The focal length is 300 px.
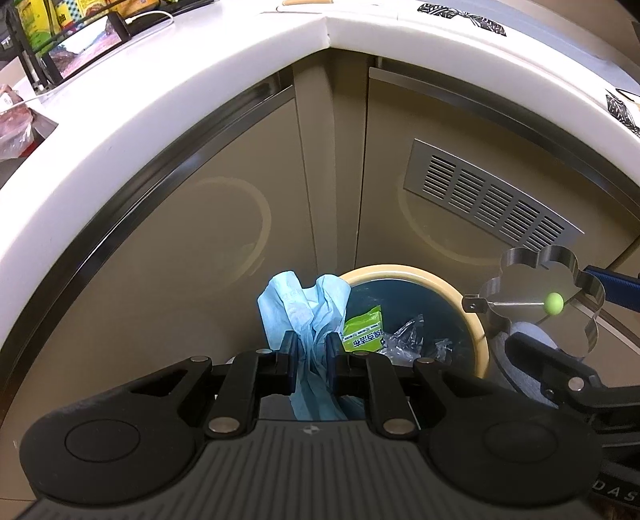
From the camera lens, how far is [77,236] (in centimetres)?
13.6

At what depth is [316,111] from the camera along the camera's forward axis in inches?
12.04

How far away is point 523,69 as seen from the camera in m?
0.15

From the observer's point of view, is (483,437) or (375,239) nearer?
(483,437)

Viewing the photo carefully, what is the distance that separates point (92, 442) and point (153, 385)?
0.03 meters

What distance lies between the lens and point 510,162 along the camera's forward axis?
242 mm

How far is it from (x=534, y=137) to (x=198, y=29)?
0.36 meters

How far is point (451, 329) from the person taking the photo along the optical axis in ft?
1.47

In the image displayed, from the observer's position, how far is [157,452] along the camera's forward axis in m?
0.04

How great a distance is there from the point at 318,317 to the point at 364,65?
0.27 m

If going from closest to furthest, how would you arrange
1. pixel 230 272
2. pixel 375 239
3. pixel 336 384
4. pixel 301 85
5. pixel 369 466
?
1. pixel 369 466
2. pixel 336 384
3. pixel 301 85
4. pixel 230 272
5. pixel 375 239

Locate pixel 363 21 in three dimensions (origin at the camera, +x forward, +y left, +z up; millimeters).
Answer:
(198, -44, 222)

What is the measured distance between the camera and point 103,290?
17.2 cm

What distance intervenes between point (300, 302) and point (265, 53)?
192mm

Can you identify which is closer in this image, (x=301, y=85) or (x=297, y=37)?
(x=297, y=37)

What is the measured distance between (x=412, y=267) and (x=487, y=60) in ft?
1.20

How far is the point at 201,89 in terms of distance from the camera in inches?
6.33

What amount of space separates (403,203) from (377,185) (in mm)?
43

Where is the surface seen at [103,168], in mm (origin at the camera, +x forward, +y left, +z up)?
(128, 118, 55)

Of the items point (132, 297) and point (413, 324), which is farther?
point (413, 324)

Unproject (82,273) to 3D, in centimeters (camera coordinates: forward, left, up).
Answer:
(15.0, 15.2, -0.5)

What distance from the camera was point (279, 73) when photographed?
0.23m

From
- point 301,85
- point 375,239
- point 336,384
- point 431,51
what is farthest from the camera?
point 375,239
